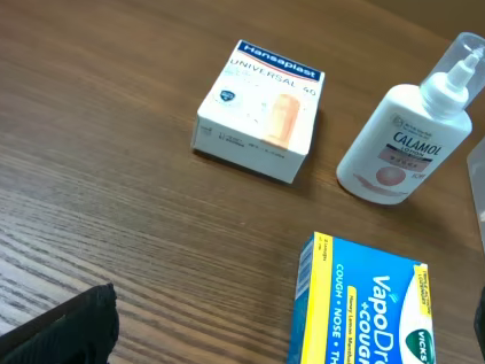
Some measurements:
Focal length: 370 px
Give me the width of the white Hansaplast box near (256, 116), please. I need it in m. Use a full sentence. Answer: The true width of the white Hansaplast box near (256, 116) is 0.078 m.
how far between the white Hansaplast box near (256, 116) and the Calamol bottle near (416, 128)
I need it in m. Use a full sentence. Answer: In the real scene, the white Hansaplast box near (256, 116) and the Calamol bottle near (416, 128) are separated by 0.109 m, point to point.
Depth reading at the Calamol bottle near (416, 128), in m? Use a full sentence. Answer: The Calamol bottle near (416, 128) sits 0.239 m from the camera.
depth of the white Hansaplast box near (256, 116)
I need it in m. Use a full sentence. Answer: The estimated depth of the white Hansaplast box near (256, 116) from the camera is 0.263 m.
